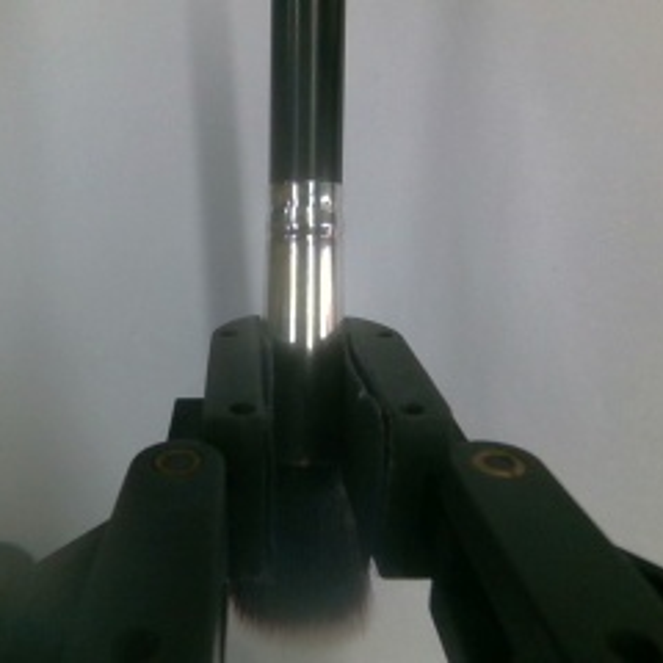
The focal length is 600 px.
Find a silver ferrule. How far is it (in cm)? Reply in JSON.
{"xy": [302, 310], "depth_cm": 8.5}
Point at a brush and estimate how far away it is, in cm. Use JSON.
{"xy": [308, 592], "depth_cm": 8.9}
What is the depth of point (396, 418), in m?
0.07
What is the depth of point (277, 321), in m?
0.09
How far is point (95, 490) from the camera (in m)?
0.16
